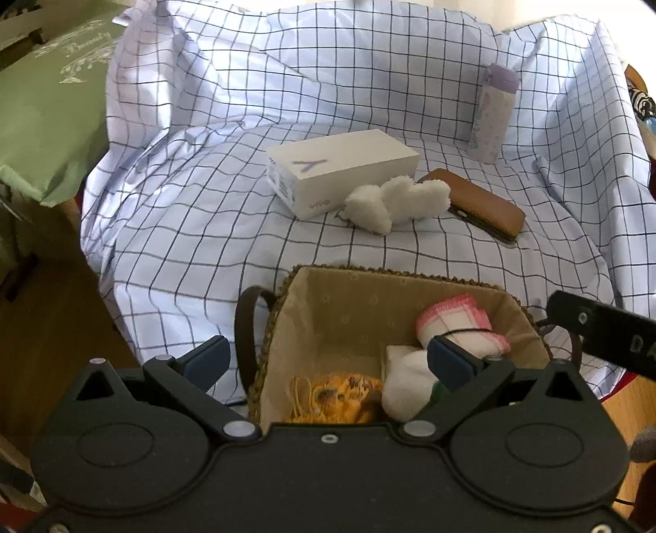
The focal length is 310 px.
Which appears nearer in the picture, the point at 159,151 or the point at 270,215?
the point at 270,215

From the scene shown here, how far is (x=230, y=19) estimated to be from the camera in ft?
1.370

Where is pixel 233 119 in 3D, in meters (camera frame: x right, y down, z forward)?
(-0.179, -0.271, 0.491)

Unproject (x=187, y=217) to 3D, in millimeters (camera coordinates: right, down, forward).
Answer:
(-175, -60, 340)

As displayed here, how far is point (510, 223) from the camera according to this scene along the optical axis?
33.6 cm

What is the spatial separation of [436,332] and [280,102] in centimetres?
48.6

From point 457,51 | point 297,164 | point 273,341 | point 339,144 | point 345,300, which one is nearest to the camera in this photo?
point 273,341

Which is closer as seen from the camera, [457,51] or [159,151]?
[159,151]

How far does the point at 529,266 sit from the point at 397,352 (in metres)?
0.192

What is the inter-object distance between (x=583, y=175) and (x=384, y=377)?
46.5 cm

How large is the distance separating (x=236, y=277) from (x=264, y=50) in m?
0.447

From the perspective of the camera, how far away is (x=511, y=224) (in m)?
0.334

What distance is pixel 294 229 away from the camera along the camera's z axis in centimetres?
33.0

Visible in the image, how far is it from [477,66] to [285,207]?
17.82 inches

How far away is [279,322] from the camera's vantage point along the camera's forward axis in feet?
0.721

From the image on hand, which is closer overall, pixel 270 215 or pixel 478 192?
pixel 270 215

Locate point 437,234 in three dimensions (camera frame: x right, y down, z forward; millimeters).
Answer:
(119, -37, 327)

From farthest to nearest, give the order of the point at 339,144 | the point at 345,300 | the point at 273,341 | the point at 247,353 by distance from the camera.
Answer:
the point at 339,144 → the point at 345,300 → the point at 273,341 → the point at 247,353

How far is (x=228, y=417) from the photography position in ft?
0.206

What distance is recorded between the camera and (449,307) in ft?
0.891

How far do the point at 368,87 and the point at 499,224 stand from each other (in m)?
0.360

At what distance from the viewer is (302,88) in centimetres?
48.5

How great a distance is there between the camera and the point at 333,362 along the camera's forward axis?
29.0 centimetres
